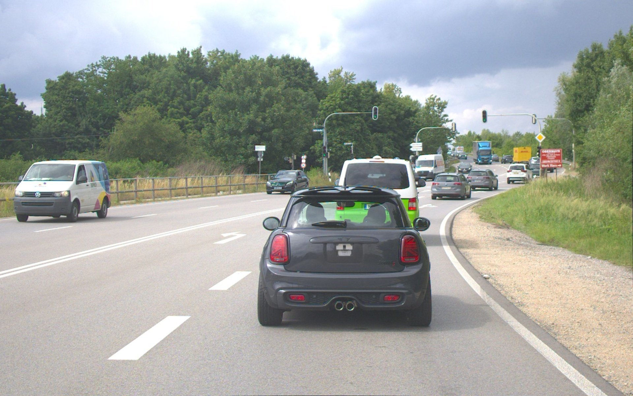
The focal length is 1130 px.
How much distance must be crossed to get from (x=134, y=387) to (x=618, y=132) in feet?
121

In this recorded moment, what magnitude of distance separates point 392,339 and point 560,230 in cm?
2227

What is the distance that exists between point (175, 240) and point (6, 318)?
14149 millimetres

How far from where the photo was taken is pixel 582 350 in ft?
34.5

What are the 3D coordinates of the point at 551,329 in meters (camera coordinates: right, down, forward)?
(2.52, 1.43, 11.99)

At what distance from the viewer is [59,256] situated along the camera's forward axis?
839 inches

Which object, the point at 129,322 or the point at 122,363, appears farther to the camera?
the point at 129,322

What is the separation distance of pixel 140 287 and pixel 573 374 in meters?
8.04

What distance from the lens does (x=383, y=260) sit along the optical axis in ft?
34.0

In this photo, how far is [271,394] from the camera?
793 centimetres

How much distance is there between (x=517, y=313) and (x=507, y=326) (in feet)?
4.07

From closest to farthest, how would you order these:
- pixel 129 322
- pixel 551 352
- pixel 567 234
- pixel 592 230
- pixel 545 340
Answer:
pixel 551 352 → pixel 545 340 → pixel 129 322 → pixel 592 230 → pixel 567 234

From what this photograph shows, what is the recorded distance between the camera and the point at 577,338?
1142 centimetres

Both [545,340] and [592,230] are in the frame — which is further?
[592,230]

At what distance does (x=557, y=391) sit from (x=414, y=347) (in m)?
2.40

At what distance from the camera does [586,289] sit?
54.6 ft

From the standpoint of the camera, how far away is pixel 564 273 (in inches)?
754

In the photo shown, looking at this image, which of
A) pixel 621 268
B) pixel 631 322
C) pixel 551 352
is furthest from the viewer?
pixel 621 268

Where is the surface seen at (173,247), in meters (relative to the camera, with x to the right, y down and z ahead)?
(-2.96, 1.13, 23.75)

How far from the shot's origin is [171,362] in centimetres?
924

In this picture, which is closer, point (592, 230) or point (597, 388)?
point (597, 388)

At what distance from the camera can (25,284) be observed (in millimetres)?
15978

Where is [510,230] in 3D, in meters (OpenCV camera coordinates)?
(5.76, 1.05, 33.25)
